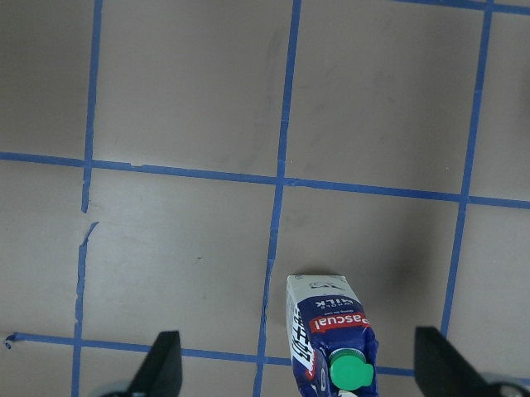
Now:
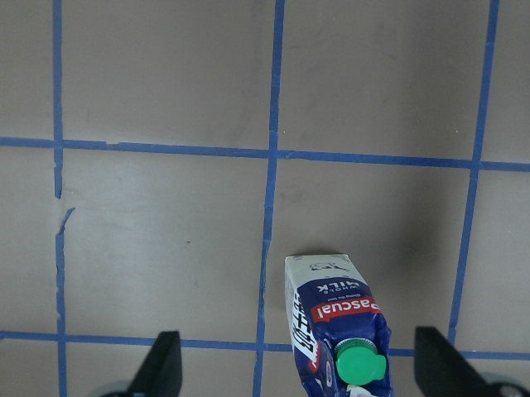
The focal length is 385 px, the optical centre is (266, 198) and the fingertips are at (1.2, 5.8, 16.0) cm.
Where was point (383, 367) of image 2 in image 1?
[370, 375]
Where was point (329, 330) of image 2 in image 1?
[324, 340]
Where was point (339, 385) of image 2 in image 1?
[331, 389]
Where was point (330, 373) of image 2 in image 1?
[324, 379]
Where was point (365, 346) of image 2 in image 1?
[356, 356]
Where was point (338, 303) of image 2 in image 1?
[333, 317]
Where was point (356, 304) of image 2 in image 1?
[349, 319]
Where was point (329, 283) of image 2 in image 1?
[326, 299]
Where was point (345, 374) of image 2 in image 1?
[338, 380]
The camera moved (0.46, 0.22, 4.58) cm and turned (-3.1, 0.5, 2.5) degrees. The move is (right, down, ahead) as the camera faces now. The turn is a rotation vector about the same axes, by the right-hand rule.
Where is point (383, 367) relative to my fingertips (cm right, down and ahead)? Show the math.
In image 1: (370, 375)
Lens distortion: small
Corrected for the turn = (370, 375) rotated by (3.1, -0.5, -2.5) degrees = (371, 346)
Parallax in y = 346 - 367 = -21 px
Pixels from centre = 346 - 198 = 148 px
Depth = (focal length × move down - pixels from centre × move ahead) / parallax = (385 × 0.22 - 148 × 4.58) / (-21) = (84.7 - 677.84) / (-21) = -593.14 / (-21) = 28.2 cm
Right of the camera = (x - centre x) × depth / focal length = (383 - 266) × 28.2 / 385 = 8.6 cm
Down from the camera = (y - centre y) × depth / focal length = (367 - 198) × 28.2 / 385 = 12.4 cm
Offset = (right, down, depth) - fingertips = (8.6, 12.4, 28.2) - (1.2, 5.8, 16.0) = (7.4, 6.6, 12.2) cm
Between the fingers? no
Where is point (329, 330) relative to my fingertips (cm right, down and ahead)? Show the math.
In image 1: (324, 340)
Lens distortion: small
Corrected for the turn = (324, 340) rotated by (3.1, -0.5, -2.5) degrees = (325, 314)
Parallax in y = 314 - 330 = -16 px
Pixels from centre = 314 - 198 = 116 px
Depth = (focal length × move down - pixels from centre × move ahead) / parallax = (385 × 0.22 - 116 × 4.58) / (-16) = (84.7 - 531.28) / (-16) = -446.58 / (-16) = 27.9 cm
Right of the camera = (x - centre x) × depth / focal length = (329 - 266) × 27.9 / 385 = 4.6 cm
Down from the camera = (y - centre y) × depth / focal length = (330 - 198) × 27.9 / 385 = 9.6 cm
Offset = (right, down, depth) - fingertips = (4.6, 9.6, 27.9) - (1.2, 5.8, 16.0) = (3.4, 3.8, 11.9) cm
Between the fingers? no
